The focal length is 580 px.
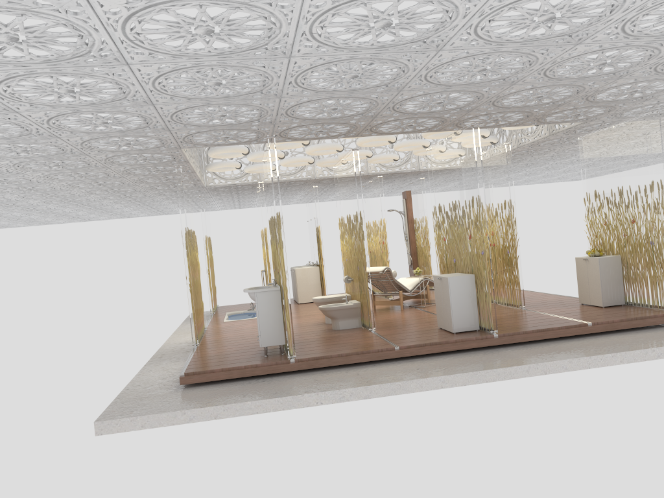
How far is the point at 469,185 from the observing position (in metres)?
7.27

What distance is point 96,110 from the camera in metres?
5.57

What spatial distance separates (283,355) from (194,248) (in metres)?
3.02

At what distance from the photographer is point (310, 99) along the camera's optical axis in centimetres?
592

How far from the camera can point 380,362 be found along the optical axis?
6853mm

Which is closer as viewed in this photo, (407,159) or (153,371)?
(153,371)

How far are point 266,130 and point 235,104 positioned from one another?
1.41 meters

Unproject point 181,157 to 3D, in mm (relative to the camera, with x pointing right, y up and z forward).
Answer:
(-2270, 1378, 8698)

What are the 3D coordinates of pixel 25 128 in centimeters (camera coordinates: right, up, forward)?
(-319, 126, 599)

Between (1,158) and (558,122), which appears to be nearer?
(1,158)

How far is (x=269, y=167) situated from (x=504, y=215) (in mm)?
4243

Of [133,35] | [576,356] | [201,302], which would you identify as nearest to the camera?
[133,35]

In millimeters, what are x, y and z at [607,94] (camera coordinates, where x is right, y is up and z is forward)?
(3380, 1899, 7061)

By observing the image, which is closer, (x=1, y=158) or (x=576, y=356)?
(x=576, y=356)

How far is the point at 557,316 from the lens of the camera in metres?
7.91

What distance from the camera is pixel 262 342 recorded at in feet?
22.8

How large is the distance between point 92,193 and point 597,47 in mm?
10048

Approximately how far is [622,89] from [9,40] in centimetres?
635

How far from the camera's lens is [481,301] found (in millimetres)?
7257

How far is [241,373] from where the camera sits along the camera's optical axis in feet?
21.4

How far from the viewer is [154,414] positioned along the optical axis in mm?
5483

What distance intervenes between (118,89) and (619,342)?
6.01 metres

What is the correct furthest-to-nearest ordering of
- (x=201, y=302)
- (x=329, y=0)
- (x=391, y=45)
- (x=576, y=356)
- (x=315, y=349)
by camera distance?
(x=201, y=302), (x=315, y=349), (x=576, y=356), (x=391, y=45), (x=329, y=0)
